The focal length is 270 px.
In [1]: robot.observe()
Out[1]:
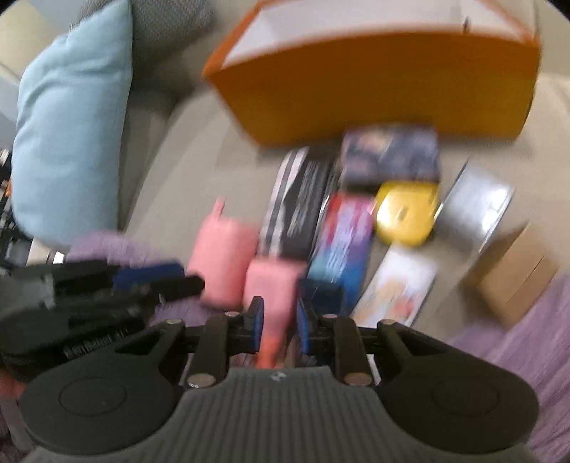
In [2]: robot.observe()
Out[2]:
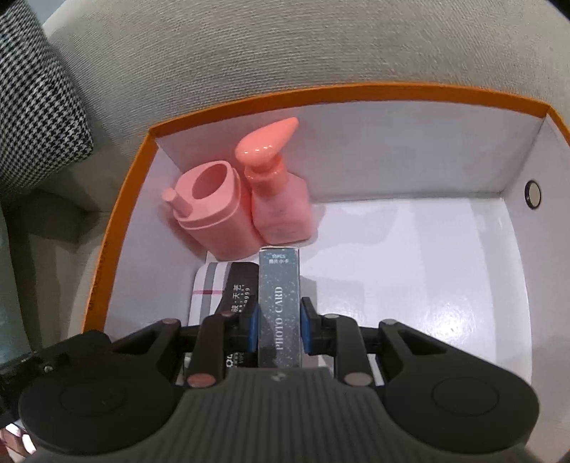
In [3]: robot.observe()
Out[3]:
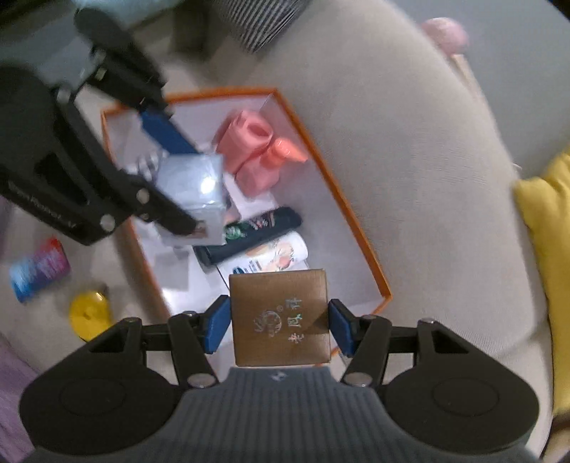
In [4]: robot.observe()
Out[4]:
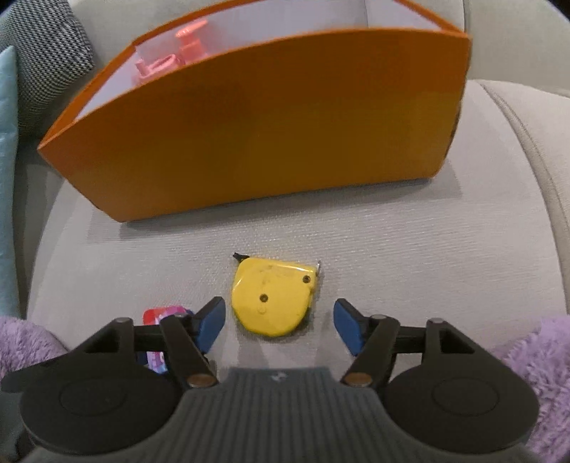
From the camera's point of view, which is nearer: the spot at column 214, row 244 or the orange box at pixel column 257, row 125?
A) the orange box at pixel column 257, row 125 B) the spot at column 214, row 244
A)
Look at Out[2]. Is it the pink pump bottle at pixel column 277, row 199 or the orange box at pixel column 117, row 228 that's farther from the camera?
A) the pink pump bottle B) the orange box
A)
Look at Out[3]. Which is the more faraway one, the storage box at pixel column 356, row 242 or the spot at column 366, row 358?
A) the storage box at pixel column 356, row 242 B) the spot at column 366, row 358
A)
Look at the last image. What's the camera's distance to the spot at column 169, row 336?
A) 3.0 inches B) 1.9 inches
A)
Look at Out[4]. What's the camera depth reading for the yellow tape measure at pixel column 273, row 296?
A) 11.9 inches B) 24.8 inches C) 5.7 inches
C)
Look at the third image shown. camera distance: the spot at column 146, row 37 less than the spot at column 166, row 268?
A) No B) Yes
A)
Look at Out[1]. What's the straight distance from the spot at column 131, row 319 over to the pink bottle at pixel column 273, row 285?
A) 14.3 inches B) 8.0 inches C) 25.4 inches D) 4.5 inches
D)
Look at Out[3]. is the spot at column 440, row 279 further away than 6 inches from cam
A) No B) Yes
B)
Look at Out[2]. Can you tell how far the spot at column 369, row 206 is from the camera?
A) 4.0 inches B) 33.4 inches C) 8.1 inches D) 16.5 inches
C)
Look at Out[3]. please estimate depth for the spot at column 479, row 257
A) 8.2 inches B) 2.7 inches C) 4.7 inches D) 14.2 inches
A)
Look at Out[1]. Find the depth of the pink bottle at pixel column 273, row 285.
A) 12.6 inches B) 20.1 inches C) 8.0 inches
C)
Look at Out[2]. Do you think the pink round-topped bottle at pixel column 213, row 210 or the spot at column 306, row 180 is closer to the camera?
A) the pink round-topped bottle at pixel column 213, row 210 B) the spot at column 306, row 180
A)
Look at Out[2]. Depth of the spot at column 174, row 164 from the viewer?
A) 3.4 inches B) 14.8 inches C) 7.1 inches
C)
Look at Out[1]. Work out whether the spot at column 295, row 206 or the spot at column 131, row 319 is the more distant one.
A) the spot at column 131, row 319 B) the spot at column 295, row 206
B)
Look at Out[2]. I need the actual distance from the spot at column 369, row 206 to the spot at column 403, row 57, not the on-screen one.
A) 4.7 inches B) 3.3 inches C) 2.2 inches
A)
